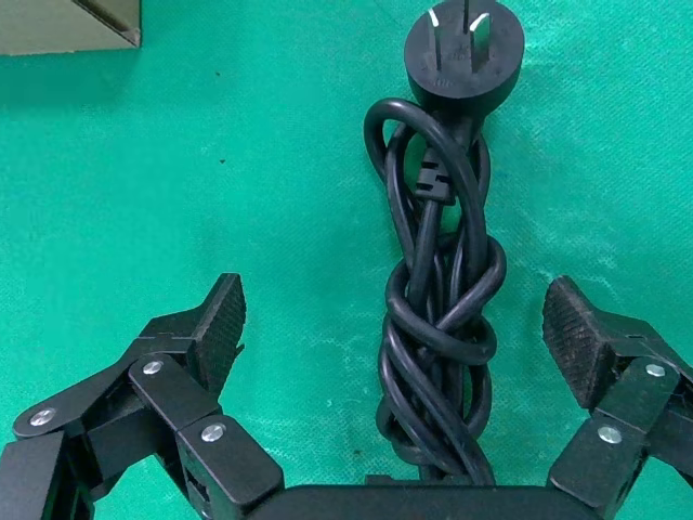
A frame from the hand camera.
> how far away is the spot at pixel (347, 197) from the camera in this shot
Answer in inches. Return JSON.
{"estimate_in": 7.0}
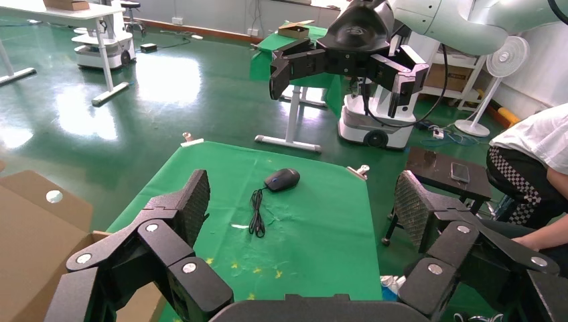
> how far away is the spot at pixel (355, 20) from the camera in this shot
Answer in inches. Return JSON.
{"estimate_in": 12.8}
